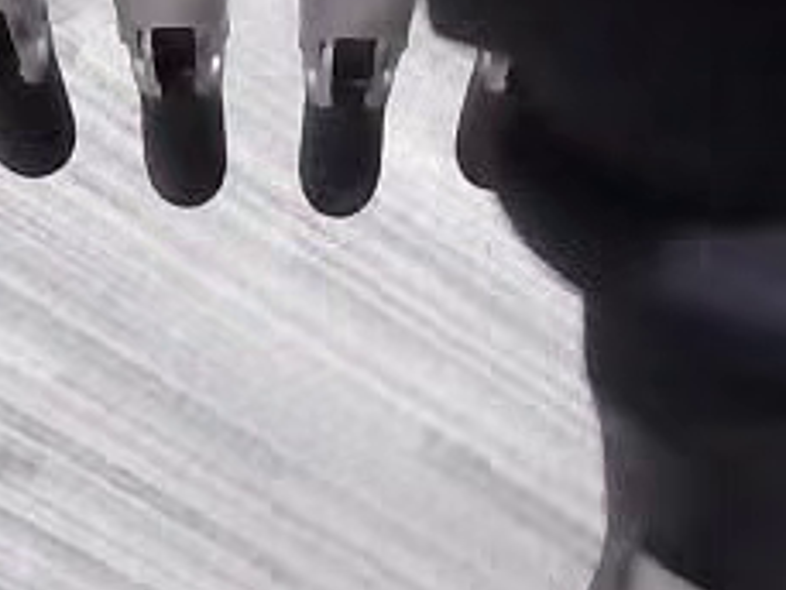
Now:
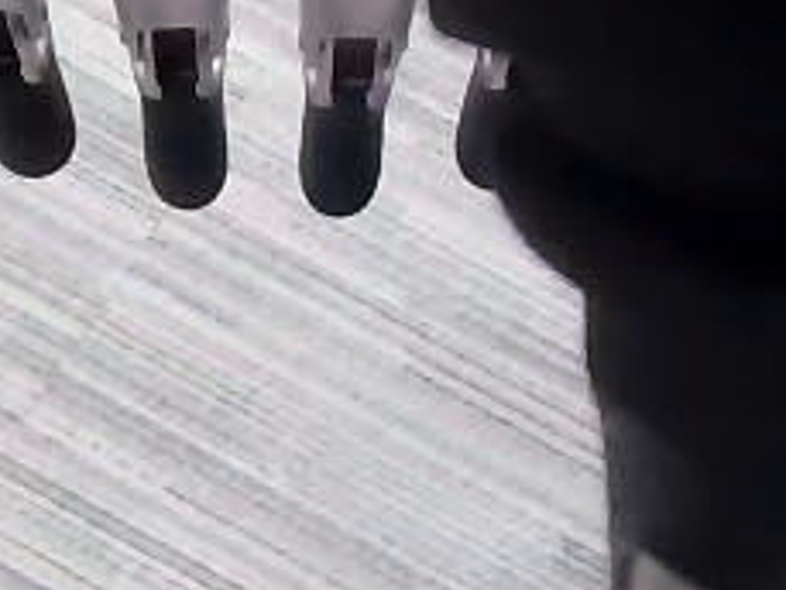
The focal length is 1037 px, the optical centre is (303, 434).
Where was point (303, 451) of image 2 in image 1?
[188, 341]
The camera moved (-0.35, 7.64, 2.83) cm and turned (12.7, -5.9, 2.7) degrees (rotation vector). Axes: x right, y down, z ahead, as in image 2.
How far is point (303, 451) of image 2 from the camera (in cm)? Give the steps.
Match in image 1: (188, 341)
Lens distortion: small
Corrected for the turn = (188, 341) rotated by (-12.7, 5.9, -2.7) degrees = (297, 575)
Disparity in y = 575 − 451 = 124 px
Pixels from centre = 575 − 434 = 141 px
Depth = (focal length × move down − pixels from centre × move ahead) / disparity = (1037 × 7.64 − 141 × 2.83) / 124 = (7922.68 − 399.03) / 124 = 7523.65 / 124 = 60.7 cm
